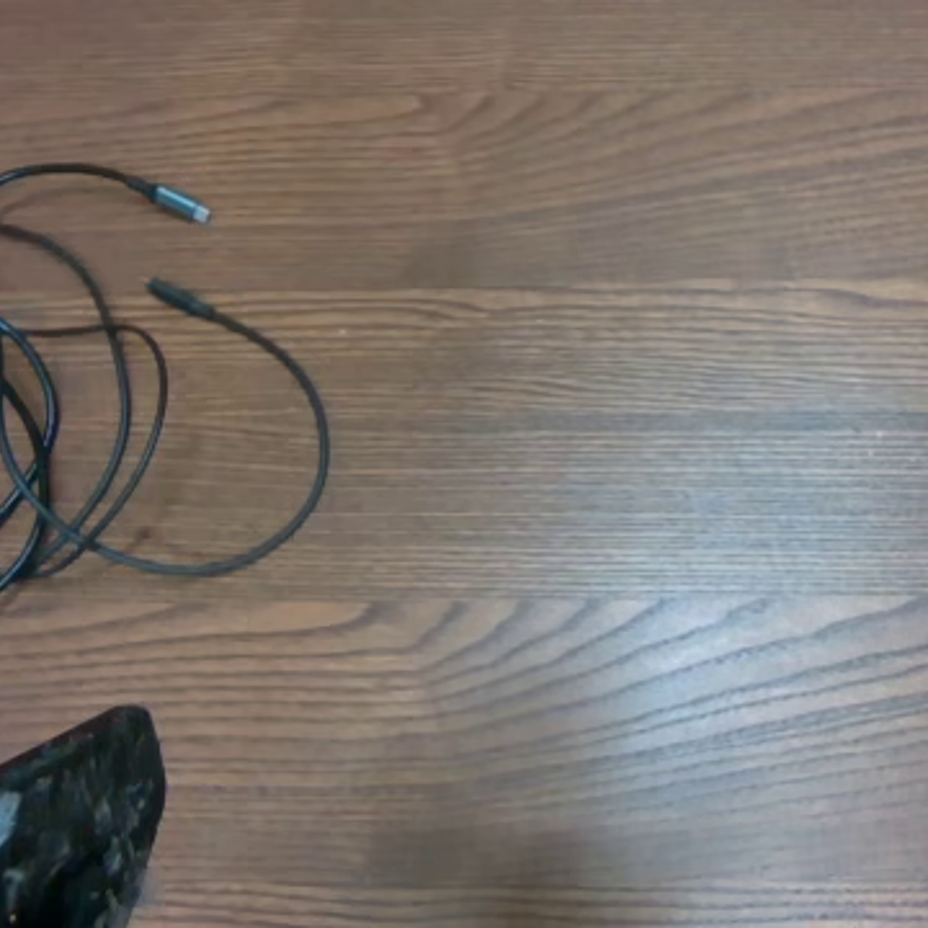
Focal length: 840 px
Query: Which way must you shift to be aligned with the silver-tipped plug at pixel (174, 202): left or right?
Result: left
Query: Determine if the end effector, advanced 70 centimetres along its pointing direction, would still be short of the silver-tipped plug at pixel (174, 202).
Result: no
